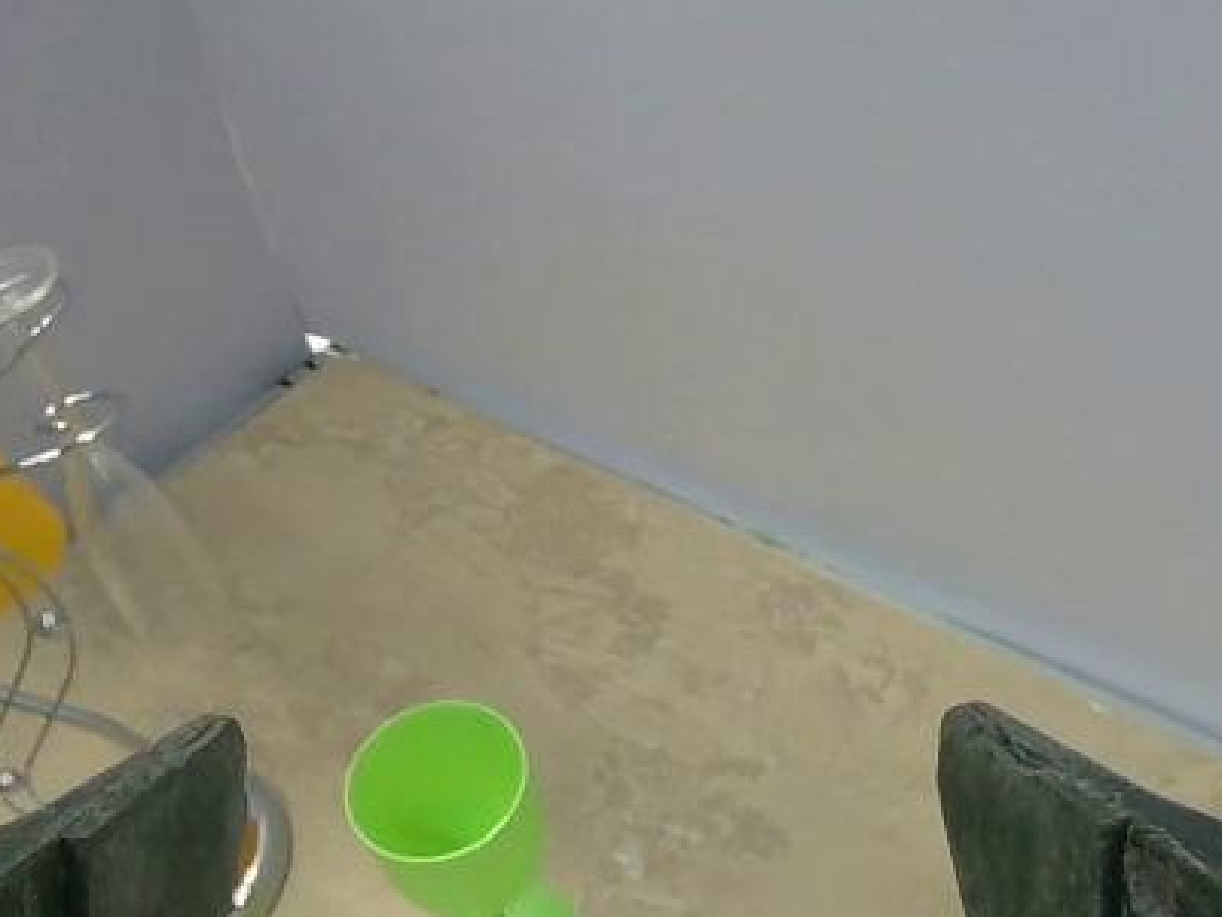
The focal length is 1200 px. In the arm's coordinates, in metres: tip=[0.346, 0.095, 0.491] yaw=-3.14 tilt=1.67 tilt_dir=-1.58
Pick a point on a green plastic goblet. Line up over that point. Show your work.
Green plastic goblet: pixel (441, 802)
Where the gripper would land: below the image
Offset right in the image: about -0.126 m
Offset up in the image: about 0.244 m
Image right, in the arm's axes = (cos(yaw), sin(yaw)) = (cos(-3.14), sin(-3.14)) = (-1.000, -0.002)
Image up, in the arm's axes = (-sin(yaw), cos(yaw)) = (0.002, -1.000)
Move = offset right * image right + offset up * image up = -0.126 * (-1.000, -0.002) + 0.244 * (0.002, -1.000) = (0.126, -0.244) m
Goal = tip + move = (0.346, 0.095) + (0.126, -0.244) = (0.472, -0.149) m
Length of the move = sqrt(0.126^2 + (-0.244)^2) = 0.275 m
Lined up to begin with (within 0.02 m)? 0.275 >= 0.02, so no
